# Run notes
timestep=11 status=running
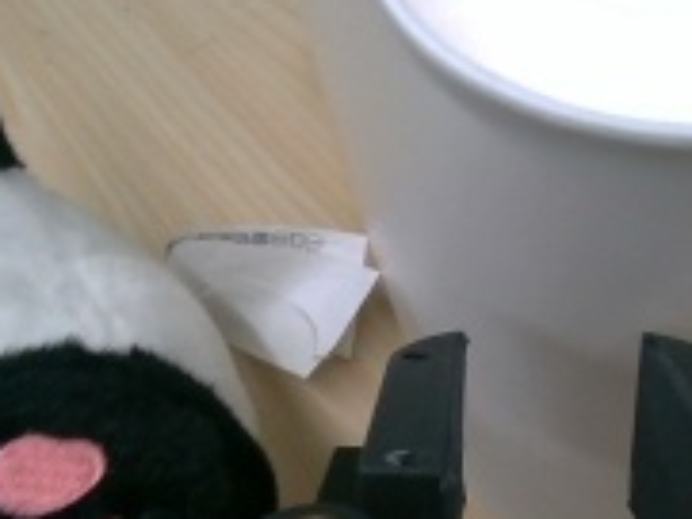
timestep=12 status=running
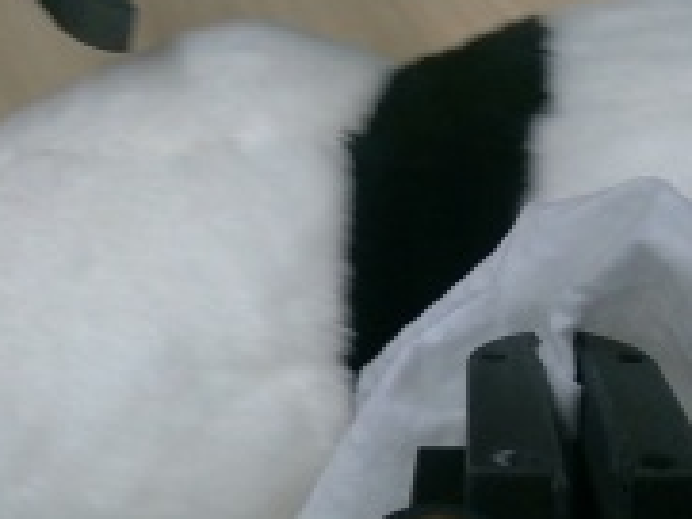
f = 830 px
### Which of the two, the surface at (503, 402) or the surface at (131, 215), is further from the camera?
surface at (131, 215)

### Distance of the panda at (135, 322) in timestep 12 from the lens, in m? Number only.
0.145

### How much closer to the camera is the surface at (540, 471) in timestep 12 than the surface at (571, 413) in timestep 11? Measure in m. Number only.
0.055

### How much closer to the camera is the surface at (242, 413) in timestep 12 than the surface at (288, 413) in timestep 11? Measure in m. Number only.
0.095

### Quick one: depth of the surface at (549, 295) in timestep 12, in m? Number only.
0.104

